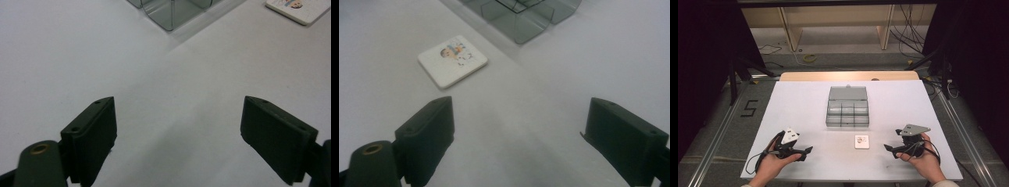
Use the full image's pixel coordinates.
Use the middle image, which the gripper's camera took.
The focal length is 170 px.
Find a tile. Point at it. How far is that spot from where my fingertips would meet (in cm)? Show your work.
Where the fingertips would meet: pixel (517, 103), depth ≈ 11.2 cm
Tile: pixel (452, 60), depth ≈ 18.1 cm
Forward = object depth - fingertip depth = 18.1 - 11.2 = 6.9 cm
Right of the fingertips ≈ -6.4 cm
Down from the fingertips ≈ -4.2 cm
Distance = √(forward² + right² + down²) = √(6.9² + (-6.4)² + (-4.2)²) = 10.3 cm
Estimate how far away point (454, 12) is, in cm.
23.9
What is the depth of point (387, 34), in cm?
21.2
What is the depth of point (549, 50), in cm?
19.6
